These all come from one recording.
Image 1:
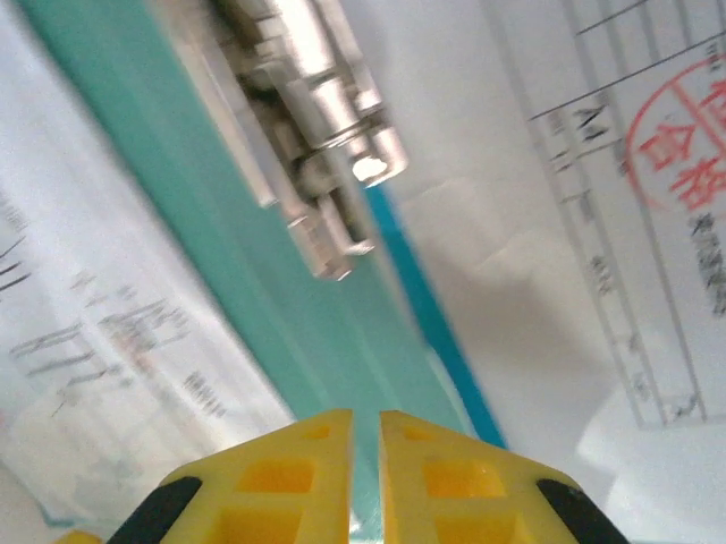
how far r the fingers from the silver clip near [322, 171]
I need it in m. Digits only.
0.06
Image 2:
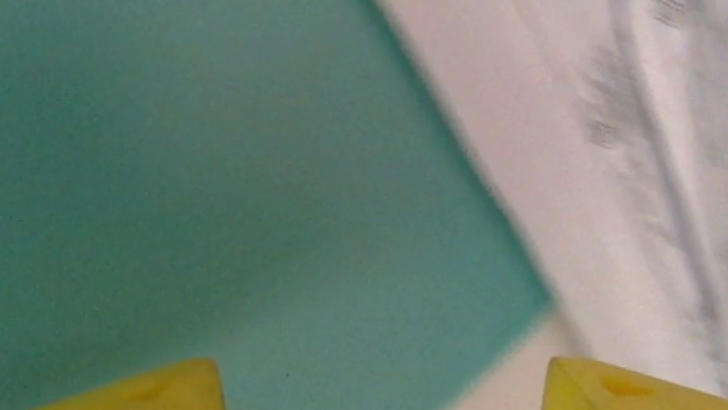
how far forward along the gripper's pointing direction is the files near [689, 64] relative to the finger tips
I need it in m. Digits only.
0.08
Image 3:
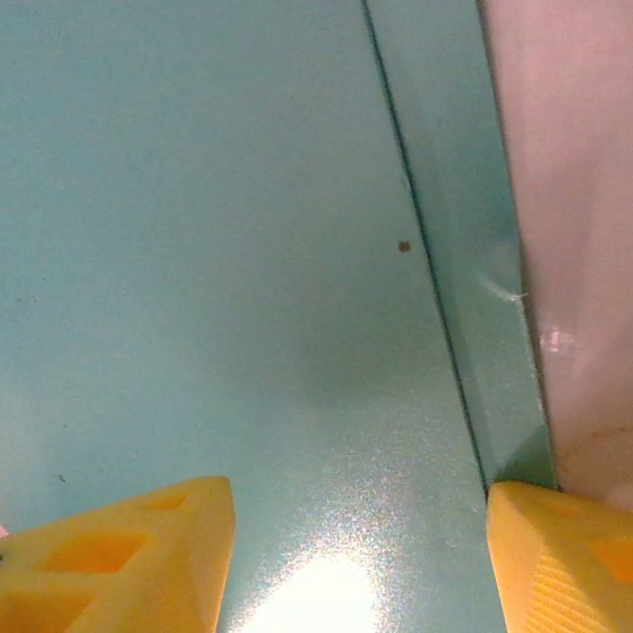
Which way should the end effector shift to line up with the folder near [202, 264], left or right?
left
